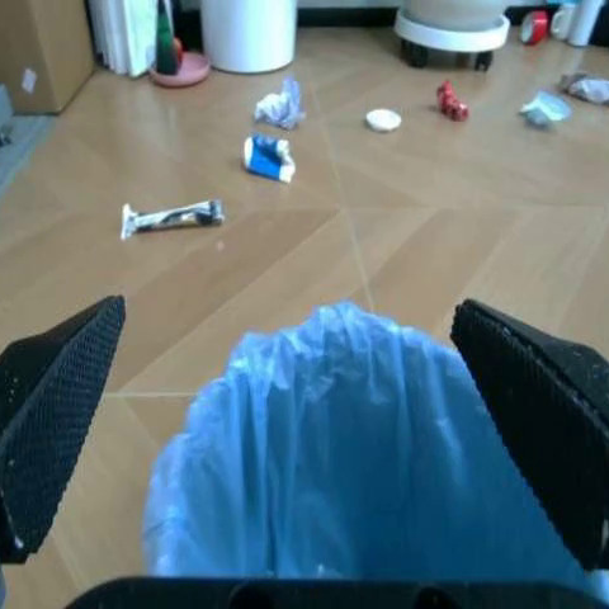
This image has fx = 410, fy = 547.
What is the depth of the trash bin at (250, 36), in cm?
146.4
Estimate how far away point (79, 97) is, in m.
1.311
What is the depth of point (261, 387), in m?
0.302
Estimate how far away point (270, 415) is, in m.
0.319
